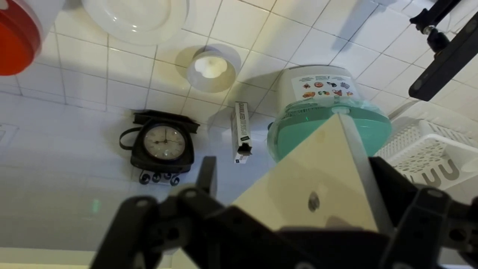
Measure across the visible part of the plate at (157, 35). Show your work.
True span: about 19.0 cm
Edges: (96, 22), (184, 22)
Span in pixels = 184 - 96 = 88 px
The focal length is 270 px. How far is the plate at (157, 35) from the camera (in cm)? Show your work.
Depth = focal length * true span / span in pixels = 270 * 19.0 / 88 = 58.3 cm
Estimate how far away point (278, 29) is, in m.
0.66
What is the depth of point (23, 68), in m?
0.41
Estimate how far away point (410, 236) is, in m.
0.08
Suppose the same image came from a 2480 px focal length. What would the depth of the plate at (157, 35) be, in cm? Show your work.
Depth = focal length * true span / span in pixels = 2480 * 19.0 / 88 = 535.5 cm
